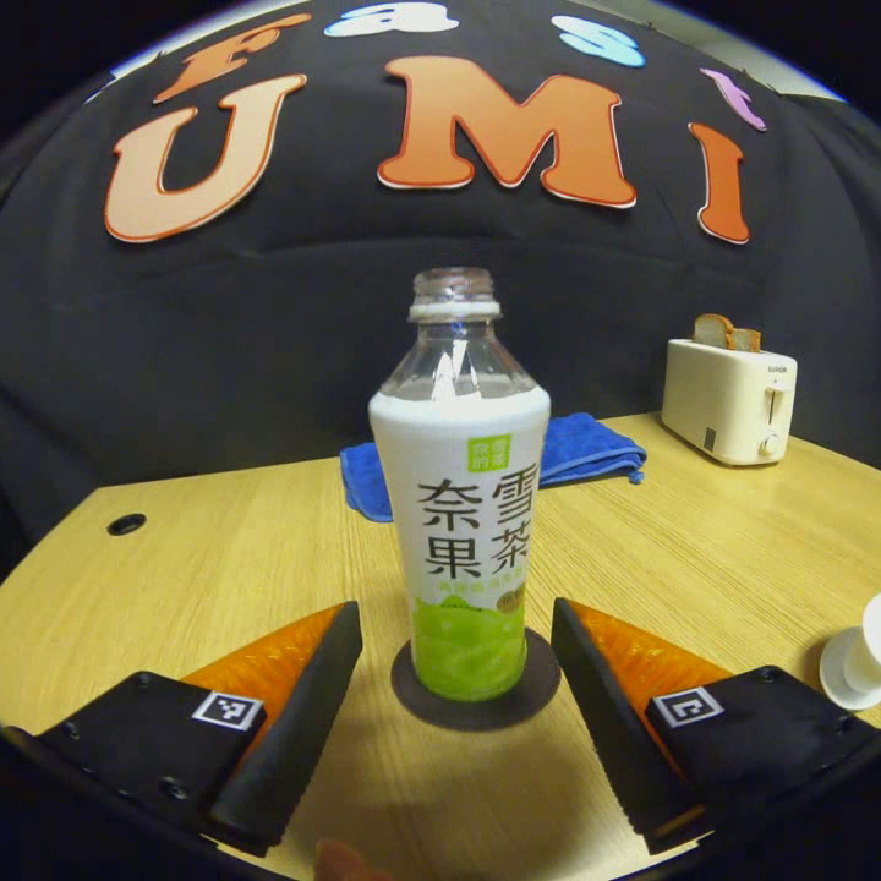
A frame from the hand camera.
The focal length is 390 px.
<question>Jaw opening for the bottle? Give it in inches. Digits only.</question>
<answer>1.9</answer>
